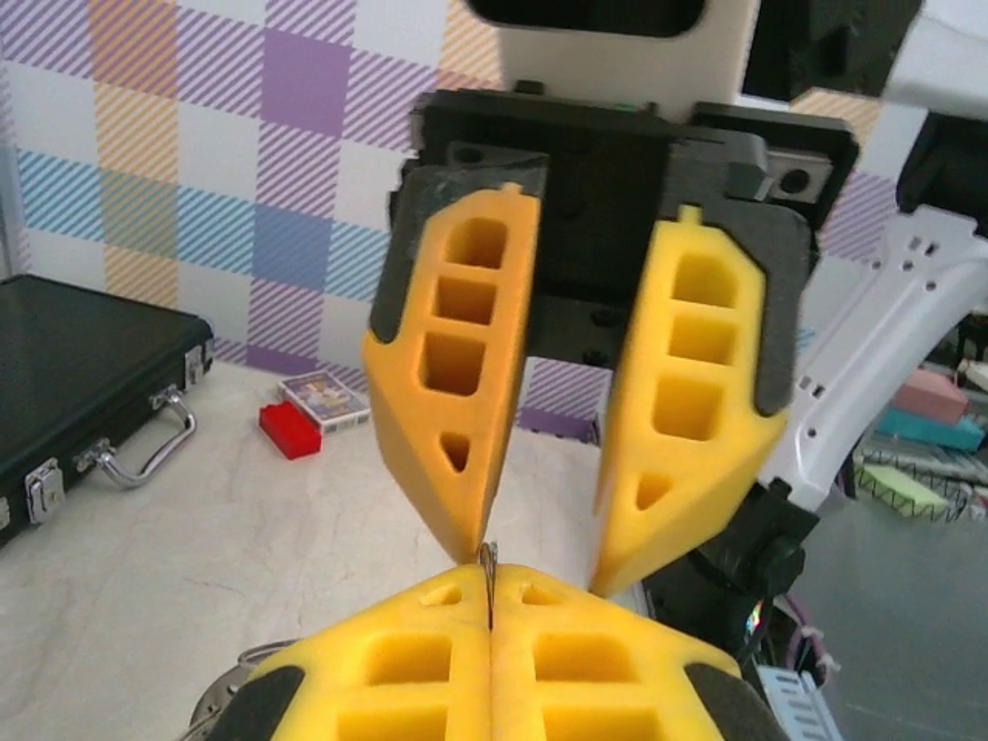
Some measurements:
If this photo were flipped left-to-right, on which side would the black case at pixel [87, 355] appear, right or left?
right

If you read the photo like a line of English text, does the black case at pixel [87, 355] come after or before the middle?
before

